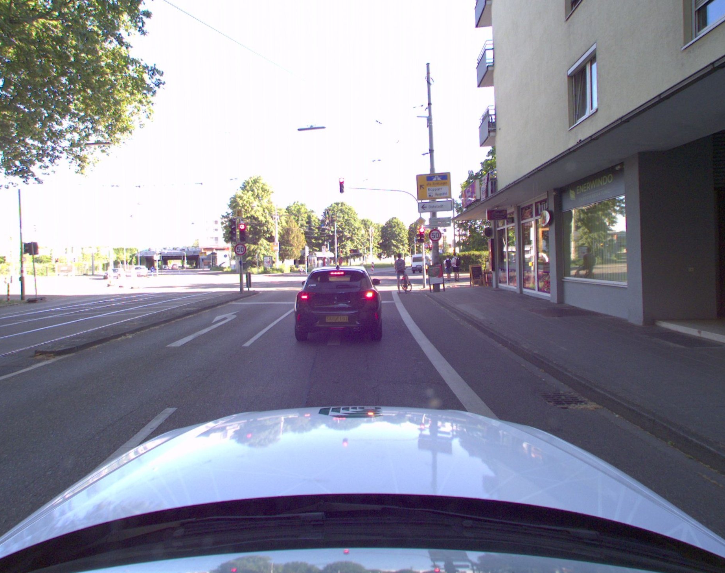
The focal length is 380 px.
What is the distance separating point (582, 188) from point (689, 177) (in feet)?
7.94

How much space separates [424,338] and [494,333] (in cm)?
134

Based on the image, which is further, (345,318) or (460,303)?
(460,303)

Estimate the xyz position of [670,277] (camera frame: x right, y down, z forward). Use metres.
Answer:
(5.64, -0.19, 7.30)

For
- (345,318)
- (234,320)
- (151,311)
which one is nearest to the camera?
(345,318)

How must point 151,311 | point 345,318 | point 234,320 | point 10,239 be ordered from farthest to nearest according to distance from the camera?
point 10,239
point 151,311
point 234,320
point 345,318

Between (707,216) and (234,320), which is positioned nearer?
(707,216)

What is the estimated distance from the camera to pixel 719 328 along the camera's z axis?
6.31m

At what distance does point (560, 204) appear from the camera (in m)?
10.7

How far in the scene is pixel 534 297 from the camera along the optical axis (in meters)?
12.4

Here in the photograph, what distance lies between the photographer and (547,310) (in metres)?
9.54

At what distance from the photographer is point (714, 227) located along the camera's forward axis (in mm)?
7412

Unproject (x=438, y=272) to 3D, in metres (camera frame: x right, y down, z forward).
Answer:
(7.48, -1.46, 38.19)

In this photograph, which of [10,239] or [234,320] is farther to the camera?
[10,239]

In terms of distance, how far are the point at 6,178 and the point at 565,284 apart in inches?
1038

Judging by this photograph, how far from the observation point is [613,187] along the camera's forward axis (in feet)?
26.9

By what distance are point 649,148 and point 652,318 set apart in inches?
120

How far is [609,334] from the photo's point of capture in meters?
6.72

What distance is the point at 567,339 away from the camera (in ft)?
21.3

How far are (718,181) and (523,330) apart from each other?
4.48 metres

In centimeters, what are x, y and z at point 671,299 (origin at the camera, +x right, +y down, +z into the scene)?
(564, 22, 730)

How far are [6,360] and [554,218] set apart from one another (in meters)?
12.4

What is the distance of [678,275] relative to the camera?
23.9 ft
